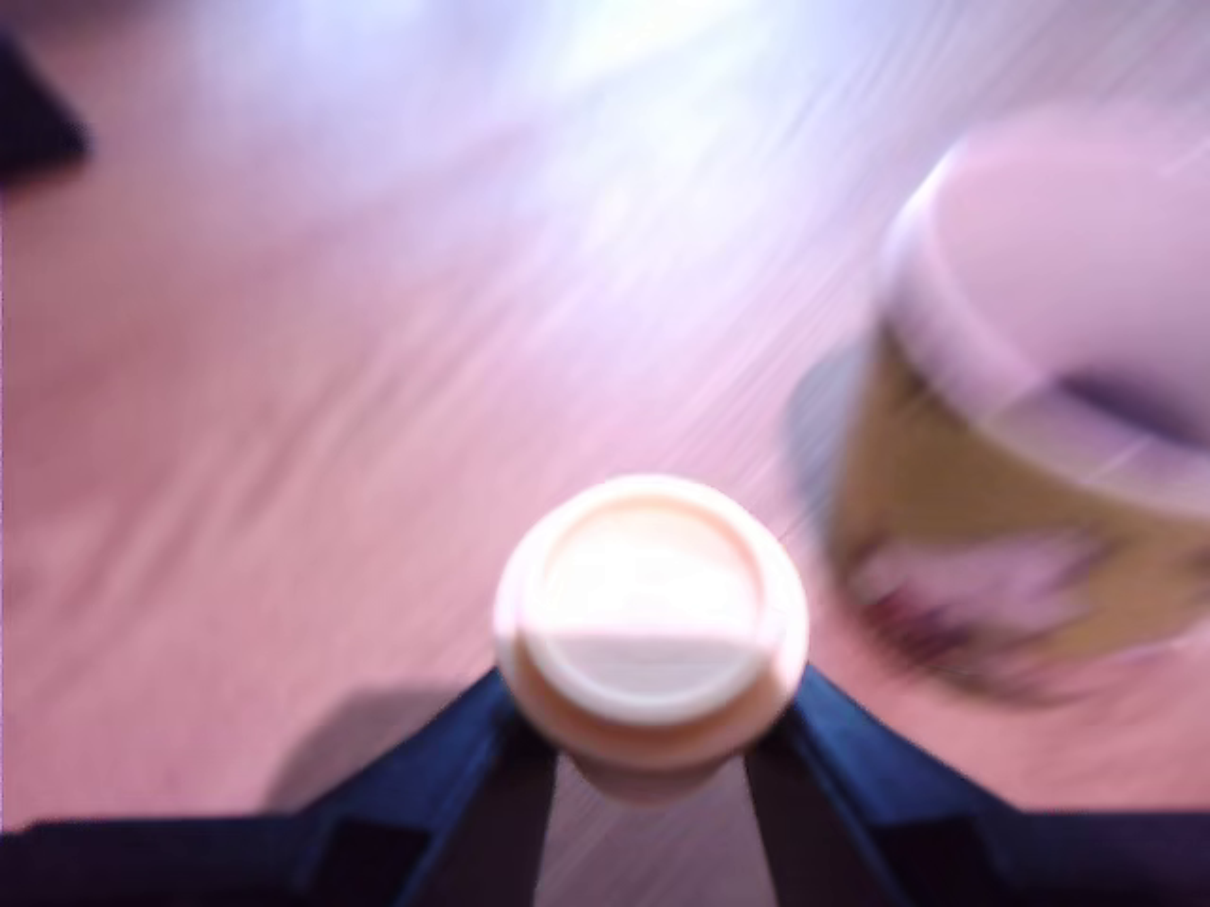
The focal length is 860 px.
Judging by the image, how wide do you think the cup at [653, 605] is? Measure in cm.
3.2 centimetres.
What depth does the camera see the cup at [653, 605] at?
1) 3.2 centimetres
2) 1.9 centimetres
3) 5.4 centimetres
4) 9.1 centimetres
4
